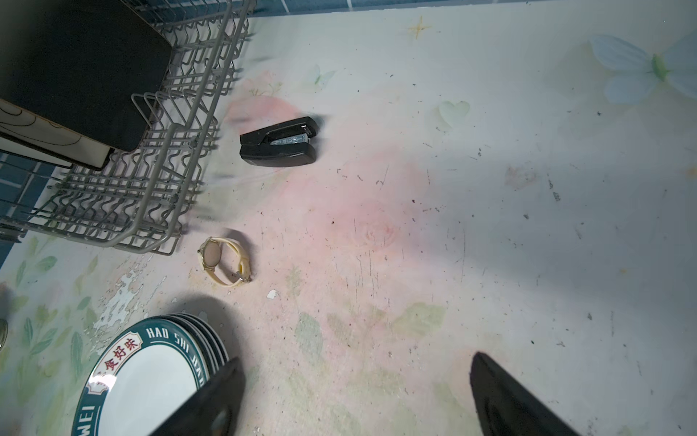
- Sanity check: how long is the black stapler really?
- Roughly 9.7 cm
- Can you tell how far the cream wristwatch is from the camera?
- Roughly 30.5 cm
